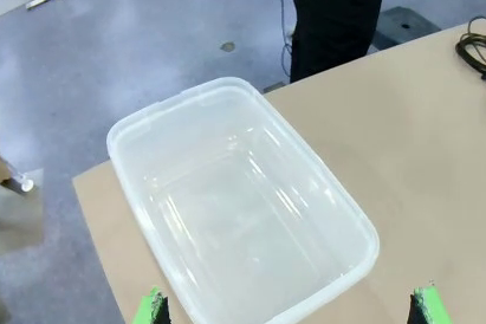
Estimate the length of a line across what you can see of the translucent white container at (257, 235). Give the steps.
True size ≈ 21.4 cm
Edge pixels: (155, 255), (314, 154)
Apparent size = sqrt((314 - 155)^2 + (255 - 154)^2) = 188 px
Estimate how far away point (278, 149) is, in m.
0.55
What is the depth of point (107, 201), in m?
0.59
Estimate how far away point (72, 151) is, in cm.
177.5
